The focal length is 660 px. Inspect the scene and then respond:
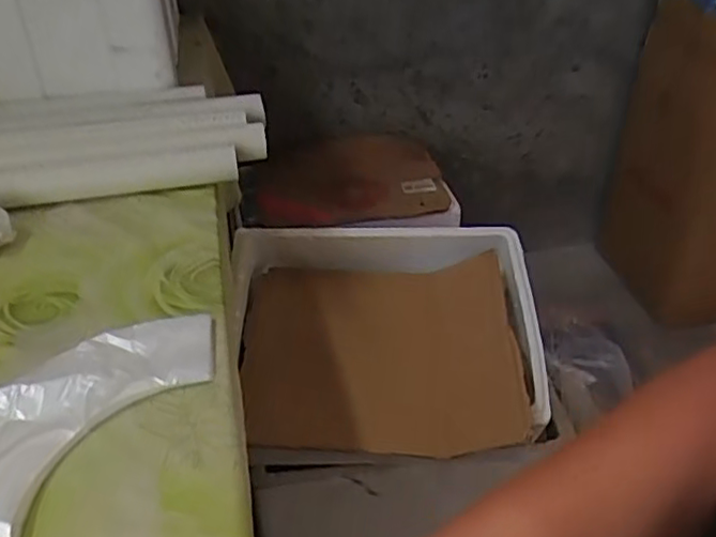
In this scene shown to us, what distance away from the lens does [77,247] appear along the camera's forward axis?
59.1 centimetres

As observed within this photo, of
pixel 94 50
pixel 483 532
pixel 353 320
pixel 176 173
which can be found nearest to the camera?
pixel 483 532

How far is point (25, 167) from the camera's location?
631 millimetres

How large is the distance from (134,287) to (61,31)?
32.6cm

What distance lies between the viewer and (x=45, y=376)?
18.12 inches

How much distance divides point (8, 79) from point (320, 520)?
665 mm

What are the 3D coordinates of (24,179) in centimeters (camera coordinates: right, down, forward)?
(-31.5, -8.4, 62.7)

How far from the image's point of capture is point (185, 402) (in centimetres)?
45.8

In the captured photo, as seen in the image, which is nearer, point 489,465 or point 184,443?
point 184,443

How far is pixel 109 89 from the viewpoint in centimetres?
74.7

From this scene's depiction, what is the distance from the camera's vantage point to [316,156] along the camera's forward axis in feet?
4.105

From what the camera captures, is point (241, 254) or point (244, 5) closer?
point (241, 254)

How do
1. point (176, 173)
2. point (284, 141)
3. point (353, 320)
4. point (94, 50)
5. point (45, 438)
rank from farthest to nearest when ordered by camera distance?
point (284, 141)
point (353, 320)
point (94, 50)
point (176, 173)
point (45, 438)

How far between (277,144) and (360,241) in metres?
0.421

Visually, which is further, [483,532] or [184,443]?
[184,443]

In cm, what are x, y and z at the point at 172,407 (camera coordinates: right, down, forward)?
(-12.7, 9.5, 45.6)

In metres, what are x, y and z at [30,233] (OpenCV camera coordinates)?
(-0.301, -0.032, 0.611)

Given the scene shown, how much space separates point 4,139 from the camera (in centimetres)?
66.5

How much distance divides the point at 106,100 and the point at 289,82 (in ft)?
1.497

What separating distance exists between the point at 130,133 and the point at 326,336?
13.50 inches

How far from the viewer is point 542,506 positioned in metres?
0.326

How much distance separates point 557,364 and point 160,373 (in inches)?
40.31

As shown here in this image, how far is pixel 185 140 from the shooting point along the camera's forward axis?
2.174 feet
